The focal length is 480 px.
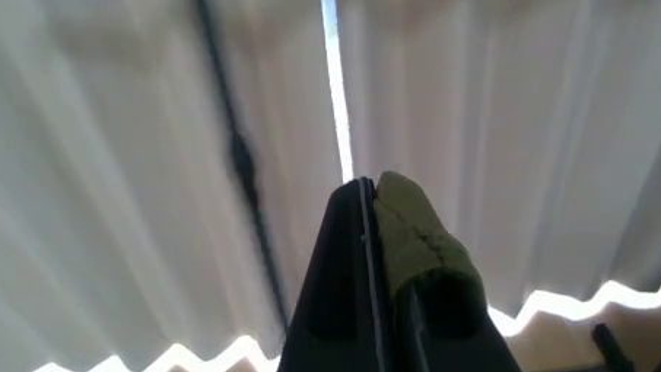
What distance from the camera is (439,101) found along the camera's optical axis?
790 mm

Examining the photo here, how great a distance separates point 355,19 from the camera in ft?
2.230

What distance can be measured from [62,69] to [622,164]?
3.243 feet

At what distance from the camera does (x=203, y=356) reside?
1184mm

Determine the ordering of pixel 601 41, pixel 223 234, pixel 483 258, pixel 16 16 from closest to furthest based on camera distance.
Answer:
pixel 16 16 < pixel 601 41 < pixel 223 234 < pixel 483 258

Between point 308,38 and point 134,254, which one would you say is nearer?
point 308,38

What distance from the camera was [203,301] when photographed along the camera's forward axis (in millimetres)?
1071

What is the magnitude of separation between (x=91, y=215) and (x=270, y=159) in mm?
374

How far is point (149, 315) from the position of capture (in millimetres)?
1139

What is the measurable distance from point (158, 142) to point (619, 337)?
3.745 ft

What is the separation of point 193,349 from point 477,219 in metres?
0.766

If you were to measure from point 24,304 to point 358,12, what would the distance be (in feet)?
3.075

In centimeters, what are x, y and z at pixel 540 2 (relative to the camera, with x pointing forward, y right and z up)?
(71.8, 31.5, 27.7)

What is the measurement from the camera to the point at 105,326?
1067 millimetres

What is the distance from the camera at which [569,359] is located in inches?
43.73

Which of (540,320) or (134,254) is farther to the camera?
(540,320)

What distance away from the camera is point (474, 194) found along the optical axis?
94.2cm

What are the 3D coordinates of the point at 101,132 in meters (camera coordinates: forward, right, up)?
(0.751, -0.361, 0.086)

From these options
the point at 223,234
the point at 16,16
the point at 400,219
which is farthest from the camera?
the point at 223,234

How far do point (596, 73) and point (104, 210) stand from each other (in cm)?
93.9

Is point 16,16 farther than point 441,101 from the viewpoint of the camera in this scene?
No

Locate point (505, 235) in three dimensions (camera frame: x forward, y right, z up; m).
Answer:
(1.012, 0.376, -0.105)

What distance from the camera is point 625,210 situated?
975 millimetres
